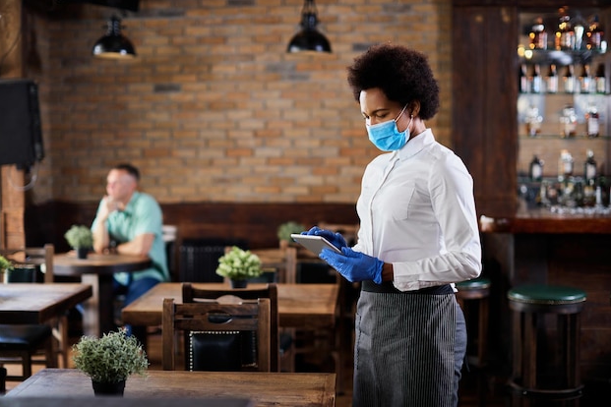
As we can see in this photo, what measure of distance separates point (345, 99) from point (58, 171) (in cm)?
270

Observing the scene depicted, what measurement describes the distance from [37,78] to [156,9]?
121cm

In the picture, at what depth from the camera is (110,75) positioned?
7.20 meters

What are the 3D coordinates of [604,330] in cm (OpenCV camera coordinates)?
(167, 71, 448)

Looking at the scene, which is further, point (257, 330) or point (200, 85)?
point (200, 85)

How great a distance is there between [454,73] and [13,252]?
3.74 metres

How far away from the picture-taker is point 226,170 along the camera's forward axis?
7192 mm

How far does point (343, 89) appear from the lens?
278 inches

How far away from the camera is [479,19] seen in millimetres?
6541

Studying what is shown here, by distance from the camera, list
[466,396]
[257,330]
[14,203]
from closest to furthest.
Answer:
1. [257,330]
2. [466,396]
3. [14,203]

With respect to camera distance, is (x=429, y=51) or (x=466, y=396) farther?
(x=429, y=51)

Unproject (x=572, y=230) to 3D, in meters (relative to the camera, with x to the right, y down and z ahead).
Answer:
(1.40, 0.14, 4.19)

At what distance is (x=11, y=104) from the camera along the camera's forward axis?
5376 mm

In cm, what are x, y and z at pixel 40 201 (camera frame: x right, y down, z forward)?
(-232, -2, 700)

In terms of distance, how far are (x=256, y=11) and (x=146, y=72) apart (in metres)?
1.13

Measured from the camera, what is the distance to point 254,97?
7121mm

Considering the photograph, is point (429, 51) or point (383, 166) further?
point (429, 51)

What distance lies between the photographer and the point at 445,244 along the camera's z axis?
234 centimetres

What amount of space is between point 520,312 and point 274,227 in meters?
3.34

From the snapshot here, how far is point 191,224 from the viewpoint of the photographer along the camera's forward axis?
720 centimetres

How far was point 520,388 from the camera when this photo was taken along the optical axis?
13.5ft

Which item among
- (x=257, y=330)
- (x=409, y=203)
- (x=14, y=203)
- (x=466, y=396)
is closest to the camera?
(x=409, y=203)

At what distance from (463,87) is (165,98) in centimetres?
262
